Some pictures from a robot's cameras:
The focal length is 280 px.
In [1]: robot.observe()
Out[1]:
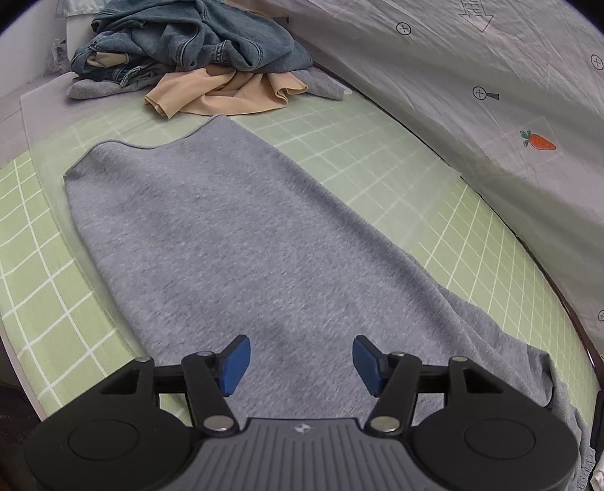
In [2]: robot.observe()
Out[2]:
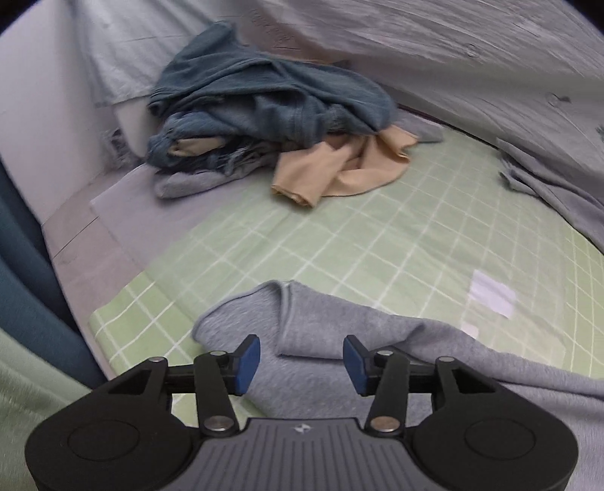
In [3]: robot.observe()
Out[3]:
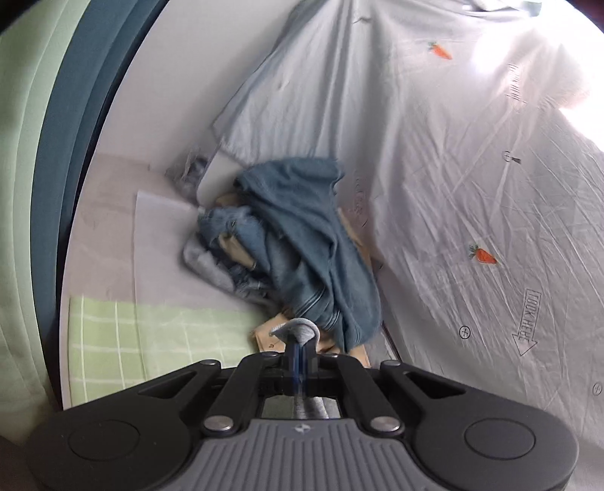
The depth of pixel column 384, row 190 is sixty-one centimetres.
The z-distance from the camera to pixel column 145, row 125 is forty-three centimetres.
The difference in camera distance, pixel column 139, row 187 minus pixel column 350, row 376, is thirty-six centimetres.
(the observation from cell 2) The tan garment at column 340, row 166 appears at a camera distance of thirty-two centimetres.
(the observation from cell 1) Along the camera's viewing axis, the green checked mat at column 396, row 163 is forty centimetres out.
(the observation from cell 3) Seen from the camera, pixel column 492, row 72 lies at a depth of forty-four centimetres.
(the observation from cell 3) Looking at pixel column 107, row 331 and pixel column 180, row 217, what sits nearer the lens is pixel column 107, row 331.
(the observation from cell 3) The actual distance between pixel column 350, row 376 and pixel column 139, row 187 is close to fifty-two centimetres.
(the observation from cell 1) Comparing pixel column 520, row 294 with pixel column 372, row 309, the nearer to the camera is pixel column 372, row 309.
